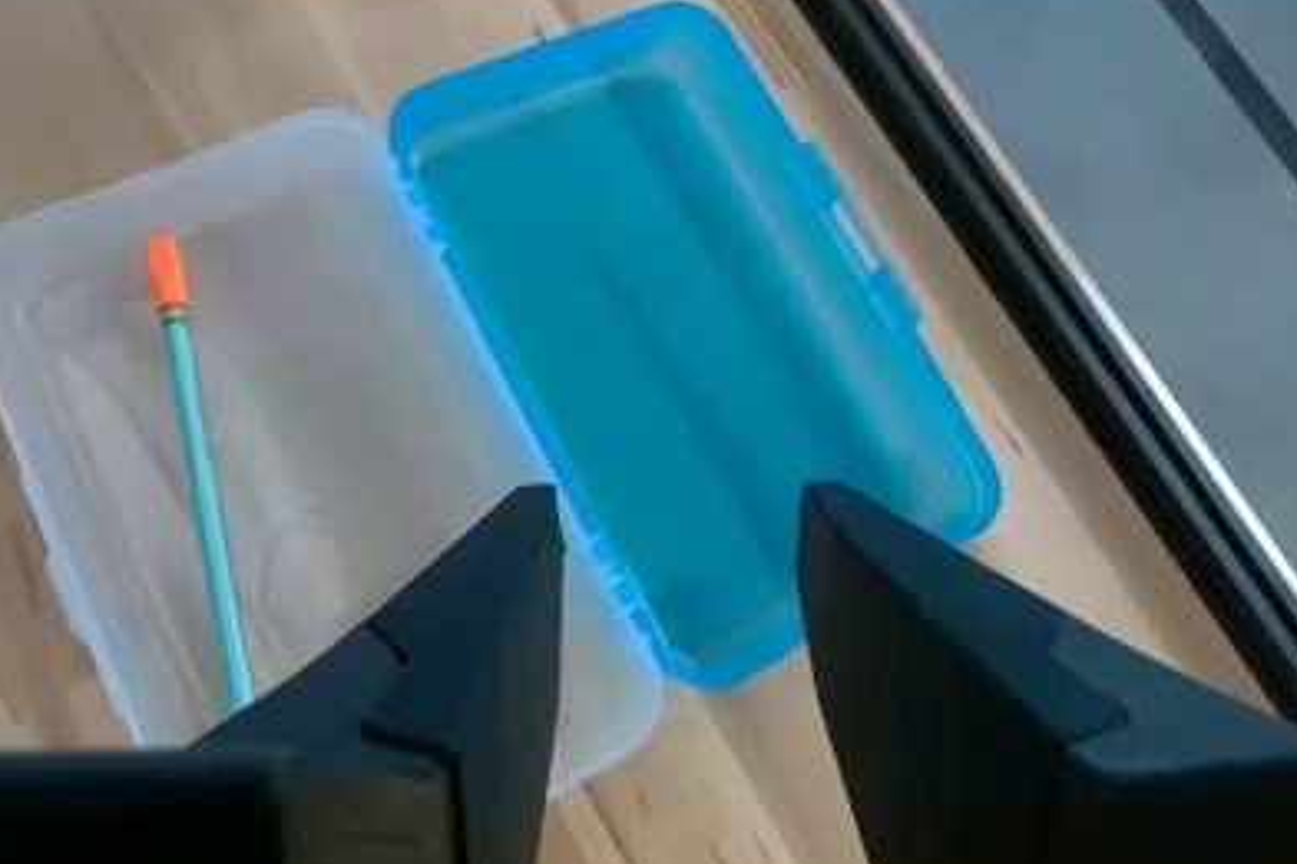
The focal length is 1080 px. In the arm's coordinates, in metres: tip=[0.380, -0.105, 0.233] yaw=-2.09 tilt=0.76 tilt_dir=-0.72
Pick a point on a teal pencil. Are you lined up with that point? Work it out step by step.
Teal pencil: pixel (206, 504)
Going straight down, the gripper lands at: (478, 697)
Gap right in the picture ≈ -0.085 m
Gap up in the picture ≈ 0.054 m
Picture right, in the arm's axes = (cos(yaw), sin(yaw)) = (cos(-2.09), sin(-2.09)) = (-0.496, -0.868)
Picture up, in the arm's axes = (-sin(yaw), cos(yaw)) = (0.868, -0.496)
Move = gap right × picture right + gap up × picture up = -0.085 × (-0.496, -0.868) + 0.054 × (0.868, -0.496) = (0.089, 0.047) m
Target = tip + move = (0.380, -0.105) + (0.089, 0.047) = (0.469, -0.058) m
Distance to move = √(0.089² + 0.047²) = 0.101 m
Lined up (within 0.02 m)? 0.101 ≥ 0.02, so no
